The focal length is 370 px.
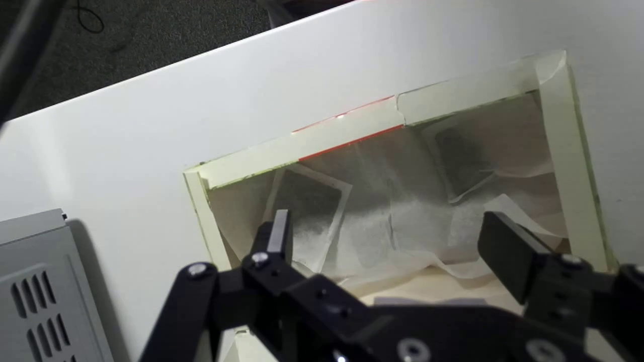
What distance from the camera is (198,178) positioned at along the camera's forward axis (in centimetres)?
25.2

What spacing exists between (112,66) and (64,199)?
3.999 ft

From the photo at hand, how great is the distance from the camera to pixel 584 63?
0.982 feet

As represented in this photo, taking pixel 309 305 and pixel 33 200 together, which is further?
pixel 33 200

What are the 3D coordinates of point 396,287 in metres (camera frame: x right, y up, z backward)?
(0.054, -0.077, -0.269)

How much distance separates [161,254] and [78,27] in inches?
57.11

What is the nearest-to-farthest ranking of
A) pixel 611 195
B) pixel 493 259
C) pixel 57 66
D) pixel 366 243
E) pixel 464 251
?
pixel 493 259 → pixel 464 251 → pixel 366 243 → pixel 611 195 → pixel 57 66

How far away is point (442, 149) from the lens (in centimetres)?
27.1

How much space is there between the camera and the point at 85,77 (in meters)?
1.482

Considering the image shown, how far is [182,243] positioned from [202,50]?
1.123m

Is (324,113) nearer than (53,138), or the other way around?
(324,113)

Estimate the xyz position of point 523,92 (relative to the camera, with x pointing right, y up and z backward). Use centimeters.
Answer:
(10.6, 4.8, -19.4)

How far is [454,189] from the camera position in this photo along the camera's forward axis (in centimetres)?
26.0

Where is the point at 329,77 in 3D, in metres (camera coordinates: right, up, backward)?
(0.007, 0.100, -0.348)

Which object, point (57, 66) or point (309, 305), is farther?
point (57, 66)

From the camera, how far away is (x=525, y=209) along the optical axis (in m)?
0.225

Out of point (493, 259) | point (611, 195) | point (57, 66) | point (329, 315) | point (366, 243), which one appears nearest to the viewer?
point (329, 315)

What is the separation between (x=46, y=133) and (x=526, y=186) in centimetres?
50.7

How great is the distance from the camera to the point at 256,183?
0.299 meters

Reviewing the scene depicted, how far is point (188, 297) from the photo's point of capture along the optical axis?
9.7cm

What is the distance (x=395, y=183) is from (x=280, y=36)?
190 millimetres

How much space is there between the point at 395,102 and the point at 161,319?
16.9 cm

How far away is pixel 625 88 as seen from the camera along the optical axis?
0.970 ft
